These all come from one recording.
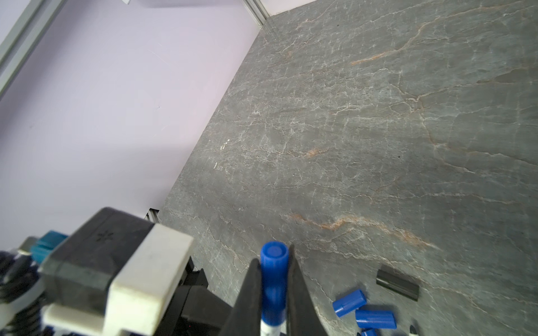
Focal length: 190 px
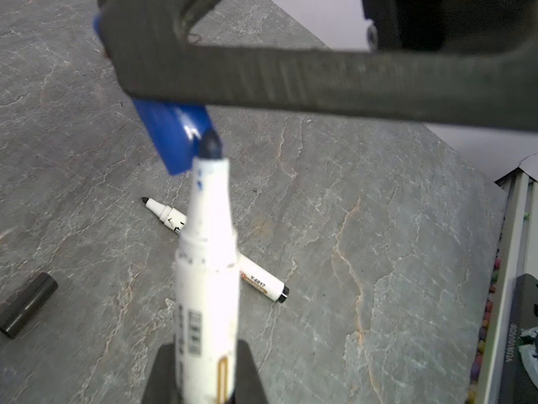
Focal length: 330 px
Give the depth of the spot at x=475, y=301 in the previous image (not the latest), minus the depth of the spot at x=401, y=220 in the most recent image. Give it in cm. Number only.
-22.6

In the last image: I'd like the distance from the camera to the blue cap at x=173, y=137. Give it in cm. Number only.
6.5

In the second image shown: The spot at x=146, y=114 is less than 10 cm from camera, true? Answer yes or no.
Yes

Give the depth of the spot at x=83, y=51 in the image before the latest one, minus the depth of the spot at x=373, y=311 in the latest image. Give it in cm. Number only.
13.2

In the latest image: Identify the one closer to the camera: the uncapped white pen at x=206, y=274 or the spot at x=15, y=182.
uncapped white pen at x=206, y=274

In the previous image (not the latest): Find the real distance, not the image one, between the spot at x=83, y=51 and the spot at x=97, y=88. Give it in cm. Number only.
7.5

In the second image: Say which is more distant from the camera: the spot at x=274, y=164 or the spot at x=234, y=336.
spot at x=274, y=164

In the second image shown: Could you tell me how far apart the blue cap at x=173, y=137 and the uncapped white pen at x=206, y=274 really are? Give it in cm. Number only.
2.7

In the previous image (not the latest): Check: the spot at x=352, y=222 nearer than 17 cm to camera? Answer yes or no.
No

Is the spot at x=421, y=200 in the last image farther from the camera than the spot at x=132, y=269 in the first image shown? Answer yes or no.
Yes

